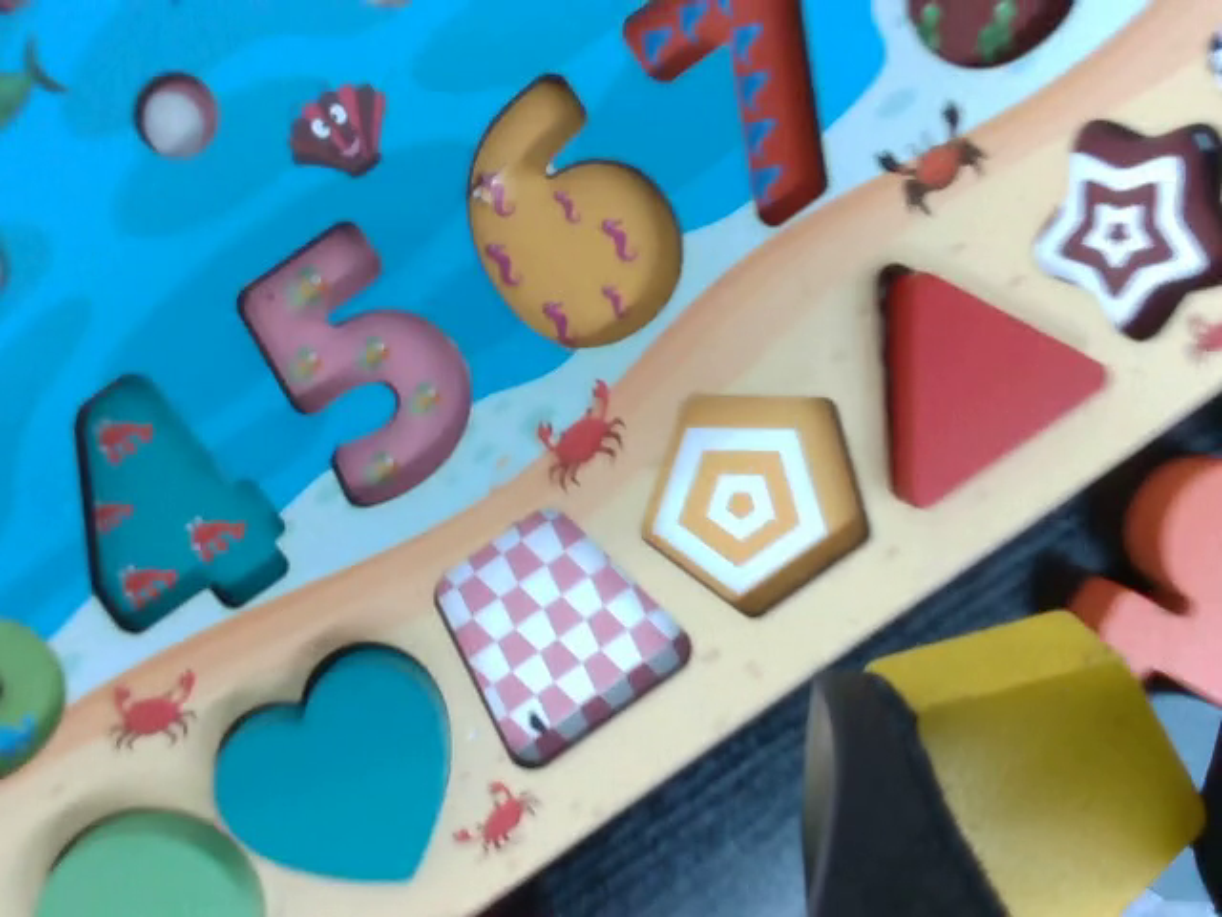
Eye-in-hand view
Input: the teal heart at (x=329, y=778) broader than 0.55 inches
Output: Yes
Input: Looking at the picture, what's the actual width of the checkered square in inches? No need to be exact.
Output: Approx. 1 inch
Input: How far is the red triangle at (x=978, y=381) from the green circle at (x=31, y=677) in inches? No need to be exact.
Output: Approx. 6 inches
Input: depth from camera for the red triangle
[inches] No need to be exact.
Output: Approx. 7 inches
